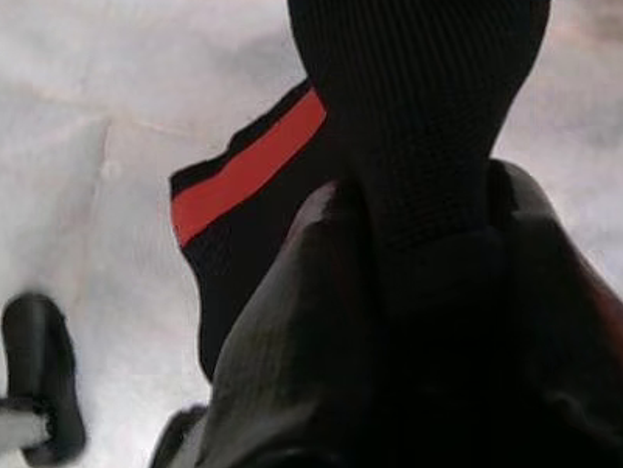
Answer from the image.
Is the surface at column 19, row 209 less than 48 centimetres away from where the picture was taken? No.
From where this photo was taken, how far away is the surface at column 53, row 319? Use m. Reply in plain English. The distance from the camera to the surface at column 53, row 319 is 0.679 metres.
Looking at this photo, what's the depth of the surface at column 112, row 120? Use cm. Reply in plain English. Relative to the camera, the surface at column 112, row 120 sits at a depth of 68.7 centimetres.
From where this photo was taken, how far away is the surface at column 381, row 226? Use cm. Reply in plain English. The surface at column 381, row 226 sits 6.9 centimetres from the camera.
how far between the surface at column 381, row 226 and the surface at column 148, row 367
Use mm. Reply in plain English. The real-world distance between the surface at column 381, row 226 and the surface at column 148, row 367 is approximately 661 millimetres.
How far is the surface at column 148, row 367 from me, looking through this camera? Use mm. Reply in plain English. In this image, the depth of the surface at column 148, row 367 is roughly 688 millimetres.
